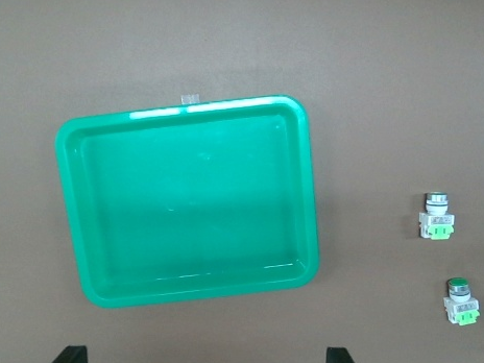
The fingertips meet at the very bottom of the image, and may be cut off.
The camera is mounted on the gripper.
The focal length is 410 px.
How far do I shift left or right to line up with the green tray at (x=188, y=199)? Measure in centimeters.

left 5.4 cm

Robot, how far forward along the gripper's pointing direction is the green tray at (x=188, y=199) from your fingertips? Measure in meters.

0.409 m

